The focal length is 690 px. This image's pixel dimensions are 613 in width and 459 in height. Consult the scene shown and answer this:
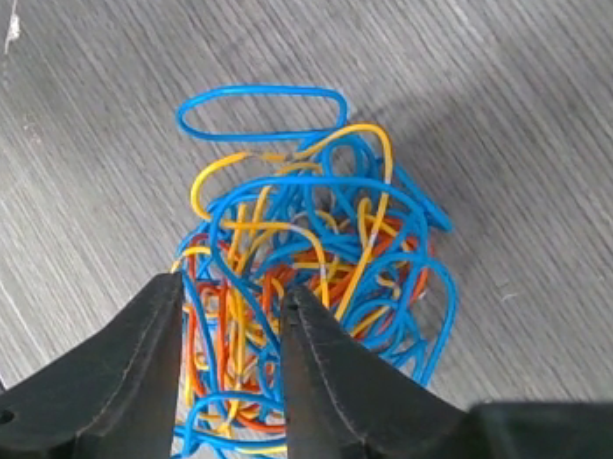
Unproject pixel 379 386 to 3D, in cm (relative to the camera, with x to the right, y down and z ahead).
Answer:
(0.9, 2.0, 9.0)

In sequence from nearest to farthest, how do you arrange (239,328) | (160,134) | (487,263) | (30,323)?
(239,328) → (487,263) → (160,134) → (30,323)

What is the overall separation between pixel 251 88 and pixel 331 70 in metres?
0.03

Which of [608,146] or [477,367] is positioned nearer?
[608,146]

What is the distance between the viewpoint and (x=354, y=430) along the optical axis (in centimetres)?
7.2

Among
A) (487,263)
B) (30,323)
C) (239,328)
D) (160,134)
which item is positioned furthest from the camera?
(30,323)

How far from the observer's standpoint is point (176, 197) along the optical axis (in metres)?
0.22

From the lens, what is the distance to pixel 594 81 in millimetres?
168

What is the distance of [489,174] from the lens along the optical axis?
182 millimetres

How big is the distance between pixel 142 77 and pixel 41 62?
0.143 ft

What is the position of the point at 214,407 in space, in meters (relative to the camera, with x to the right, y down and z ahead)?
(-0.024, 0.046, 0.177)

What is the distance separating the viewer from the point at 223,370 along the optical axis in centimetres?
17.1

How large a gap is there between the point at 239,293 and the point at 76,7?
0.12 metres

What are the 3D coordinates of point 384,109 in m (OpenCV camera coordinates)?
(0.021, -0.033, 0.189)

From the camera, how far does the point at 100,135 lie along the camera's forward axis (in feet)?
0.74

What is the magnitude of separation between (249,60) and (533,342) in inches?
4.37

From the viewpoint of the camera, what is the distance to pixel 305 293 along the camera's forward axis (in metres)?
0.14

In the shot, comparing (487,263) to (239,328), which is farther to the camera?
(487,263)

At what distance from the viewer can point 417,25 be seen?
0.18 meters

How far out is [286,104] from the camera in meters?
0.20

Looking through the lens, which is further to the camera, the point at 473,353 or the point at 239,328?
the point at 473,353

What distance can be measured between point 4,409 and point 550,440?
0.205 feet
